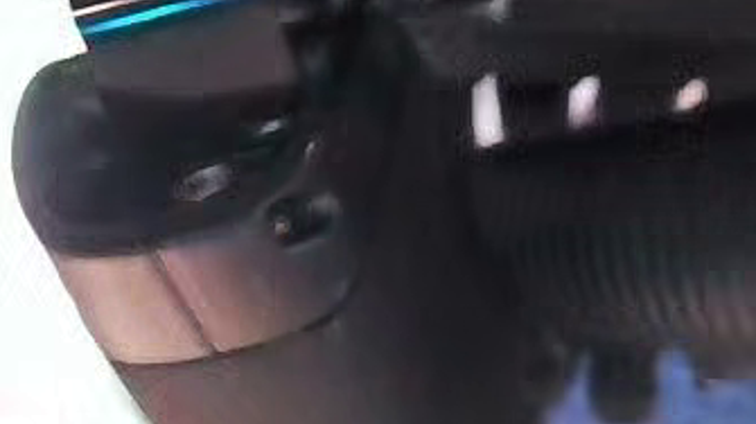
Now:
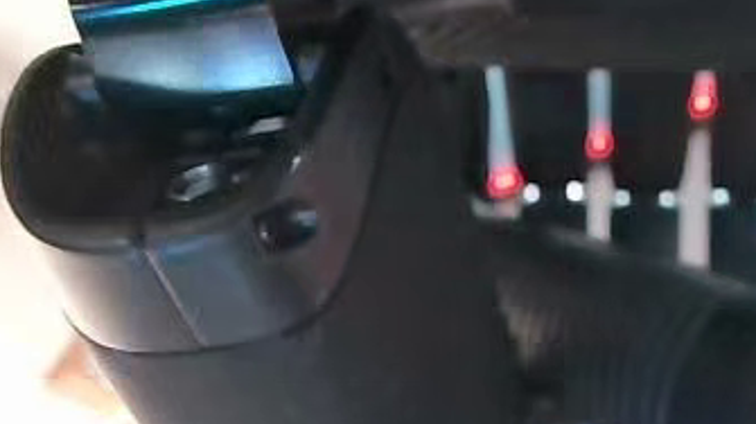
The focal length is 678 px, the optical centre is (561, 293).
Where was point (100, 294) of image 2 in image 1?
on the gripper
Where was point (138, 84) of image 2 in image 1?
on the gripper
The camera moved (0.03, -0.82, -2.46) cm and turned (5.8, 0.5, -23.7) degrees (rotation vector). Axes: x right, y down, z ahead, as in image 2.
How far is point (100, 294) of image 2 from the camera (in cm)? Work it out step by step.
Same point in image 1: it moves with the camera, so can't triangulate
Estimated depth ≈ 6.2 cm
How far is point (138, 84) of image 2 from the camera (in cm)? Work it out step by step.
Same point in image 1: it moves with the camera, so can't triangulate
Estimated depth ≈ 6.3 cm
